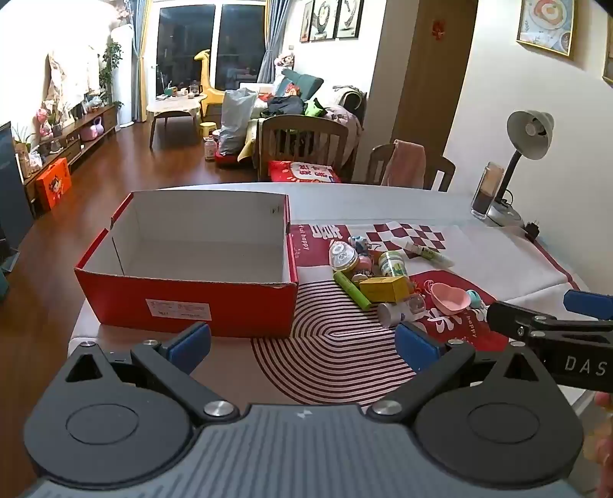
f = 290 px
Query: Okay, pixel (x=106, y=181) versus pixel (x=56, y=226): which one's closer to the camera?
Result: Pixel (x=56, y=226) is in front.
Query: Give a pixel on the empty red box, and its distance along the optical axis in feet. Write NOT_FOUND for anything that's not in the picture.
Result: (x=188, y=299), 1.0 feet
